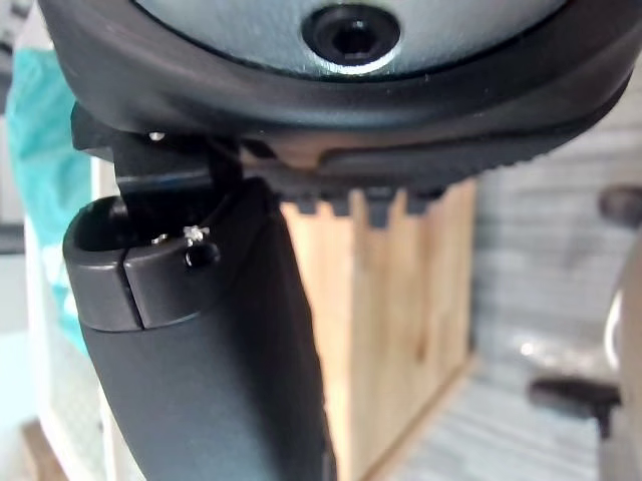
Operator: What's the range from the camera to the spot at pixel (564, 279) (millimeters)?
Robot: 529 millimeters, roughly.
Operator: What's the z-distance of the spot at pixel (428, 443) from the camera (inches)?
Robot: 29.0 inches, roughly.
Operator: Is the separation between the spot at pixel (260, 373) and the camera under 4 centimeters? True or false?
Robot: False.
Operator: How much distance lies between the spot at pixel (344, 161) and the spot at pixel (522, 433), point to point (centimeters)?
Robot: Just about 76.4 centimeters.
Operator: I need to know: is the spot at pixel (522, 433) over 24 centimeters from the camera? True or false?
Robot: True.
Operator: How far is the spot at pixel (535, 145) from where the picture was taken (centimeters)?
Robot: Depth: 6.2 centimeters.
